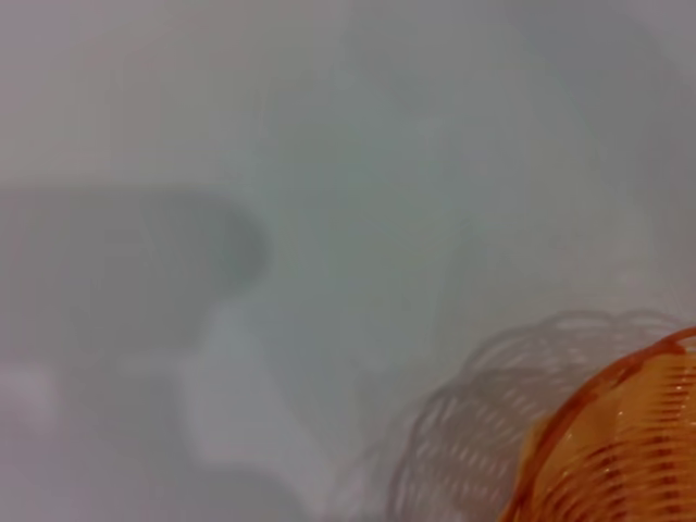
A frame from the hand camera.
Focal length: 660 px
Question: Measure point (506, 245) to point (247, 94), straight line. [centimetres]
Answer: 10.3 cm

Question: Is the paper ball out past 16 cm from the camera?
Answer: Not in view

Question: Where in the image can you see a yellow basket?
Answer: (620, 445)

